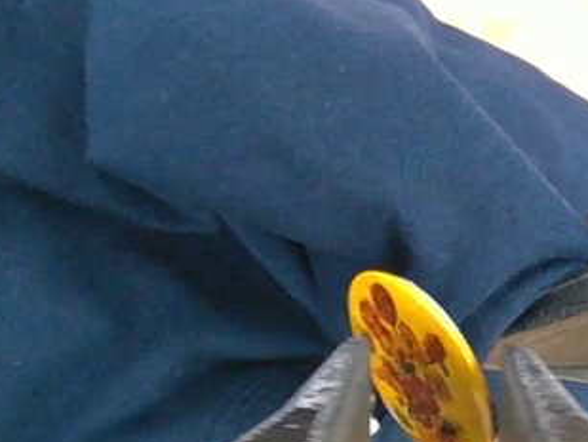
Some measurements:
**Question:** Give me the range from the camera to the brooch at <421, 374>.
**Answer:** approx. 5.8 inches

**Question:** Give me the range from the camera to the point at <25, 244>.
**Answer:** approx. 8.4 inches

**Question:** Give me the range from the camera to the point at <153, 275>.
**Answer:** approx. 8.6 inches

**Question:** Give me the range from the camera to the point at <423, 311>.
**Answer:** approx. 5.6 inches

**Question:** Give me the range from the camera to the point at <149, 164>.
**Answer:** approx. 7.4 inches

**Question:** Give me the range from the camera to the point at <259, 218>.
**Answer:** approx. 7.2 inches

